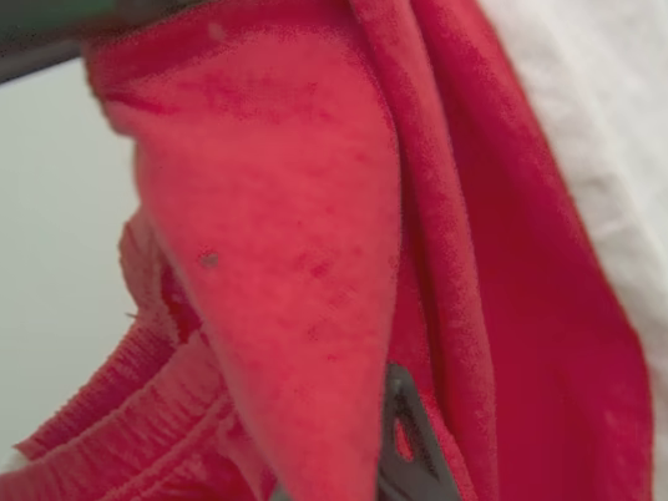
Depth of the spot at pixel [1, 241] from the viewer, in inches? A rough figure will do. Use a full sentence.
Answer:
The spot at pixel [1, 241] is at a depth of 23 in.
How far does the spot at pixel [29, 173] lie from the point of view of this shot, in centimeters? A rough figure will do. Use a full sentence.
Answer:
The spot at pixel [29, 173] appears at a camera distance of 59 cm.
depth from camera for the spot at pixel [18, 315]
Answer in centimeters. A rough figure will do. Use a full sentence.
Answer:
From the viewpoint of this photo, the spot at pixel [18, 315] is 61 cm away.
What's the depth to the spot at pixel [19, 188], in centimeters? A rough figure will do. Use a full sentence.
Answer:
In camera coordinates, the spot at pixel [19, 188] has a depth of 59 cm.
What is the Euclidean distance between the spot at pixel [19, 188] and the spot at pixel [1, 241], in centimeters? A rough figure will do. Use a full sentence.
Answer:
In the real scene, the spot at pixel [19, 188] and the spot at pixel [1, 241] are separated by 5 cm, point to point.
